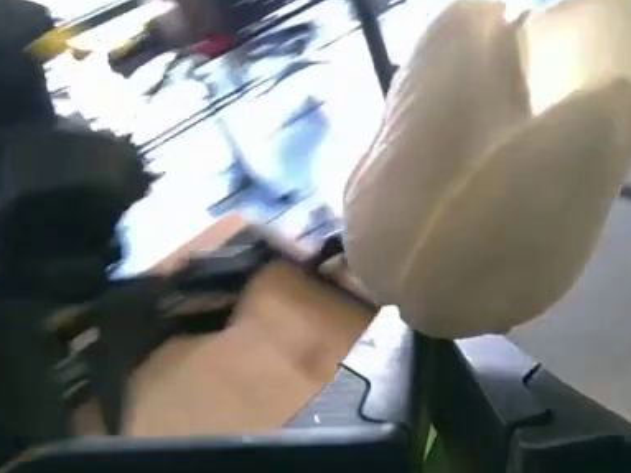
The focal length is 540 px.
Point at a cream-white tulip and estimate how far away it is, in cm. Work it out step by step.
Pixel: (508, 182)
Edges: (391, 89), (616, 194)
Apparent size = sqrt((616 - 391)^2 + (194 - 89)^2) = 248 px
True size: about 3.6 cm
Depth = focal length * true size / apparent size = 540 * 3.6 / 248 = 7.8 cm
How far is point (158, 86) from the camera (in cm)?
279.3
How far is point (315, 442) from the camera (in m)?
0.04
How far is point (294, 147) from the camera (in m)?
3.13
